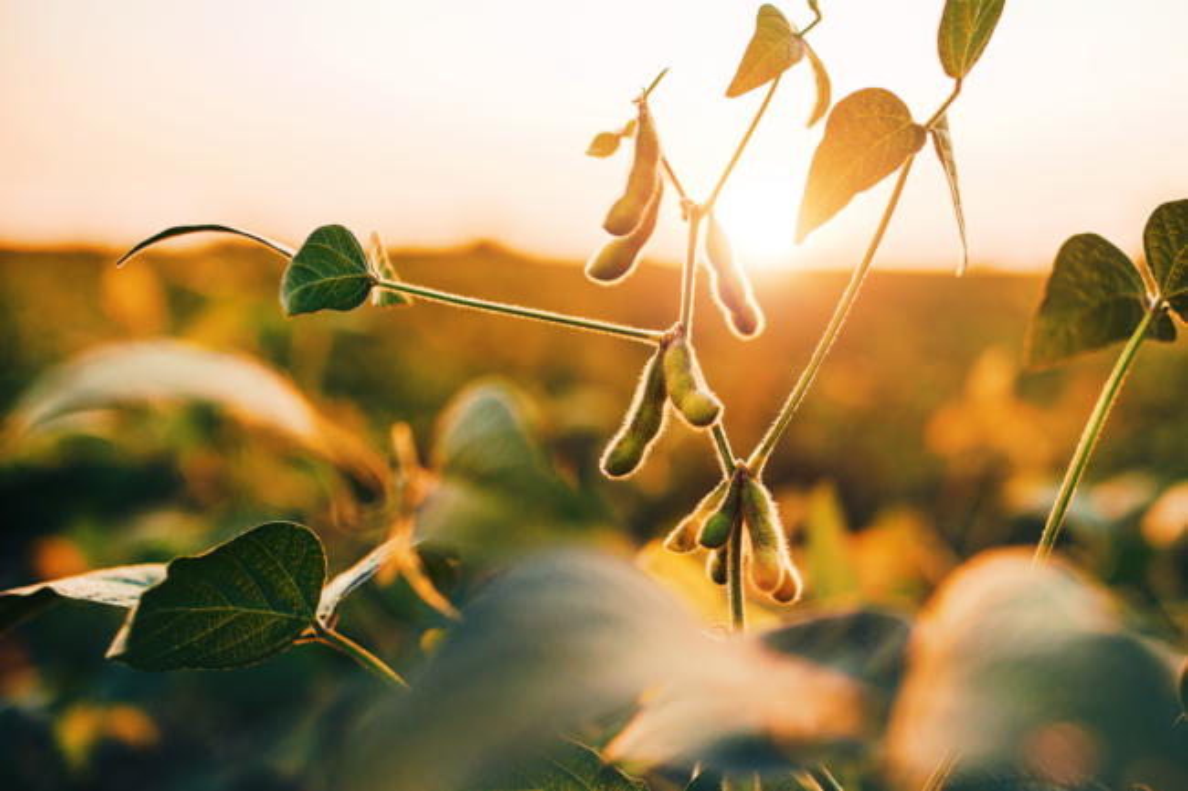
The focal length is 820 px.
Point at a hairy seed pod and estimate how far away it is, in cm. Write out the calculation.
Pixel: (640, 422)
Edge pixels: (616, 477), (662, 349)
Span in pixels = sqrt((662 - 616)^2 + (477 - 349)^2) = 136 px
Physical span ≈ 4.3 cm
Depth = focal length * physical span / span in pixels = 820 * 4.3 / 136 = 25.9 cm
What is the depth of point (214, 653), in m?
0.24
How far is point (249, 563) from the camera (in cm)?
24.8
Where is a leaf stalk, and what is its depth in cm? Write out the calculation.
Pixel: (525, 313)
Edge pixels: (375, 284), (660, 335)
Span in pixels = sqrt((660 - 375)^2 + (335 - 284)^2) = 290 px
Physical span ≈ 8.8 cm
Depth = focal length * physical span / span in pixels = 820 * 8.8 / 290 = 24.9 cm
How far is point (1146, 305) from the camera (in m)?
0.25
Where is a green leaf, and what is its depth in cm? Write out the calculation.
Pixel: (227, 603)
Edge pixels: (110, 658), (324, 556)
Span in pixels = sqrt((324 - 110)^2 + (658 - 556)^2) = 237 px
Physical span ≈ 7.1 cm
Depth = focal length * physical span / span in pixels = 820 * 7.1 / 237 = 24.6 cm
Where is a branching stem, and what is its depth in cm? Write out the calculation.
Pixel: (828, 331)
Edge pixels: (755, 474), (912, 156)
Span in pixels = sqrt((912 - 755)^2 + (474 - 156)^2) = 355 px
Physical span ≈ 10.4 cm
Depth = focal length * physical span / span in pixels = 820 * 10.4 / 355 = 24.0 cm
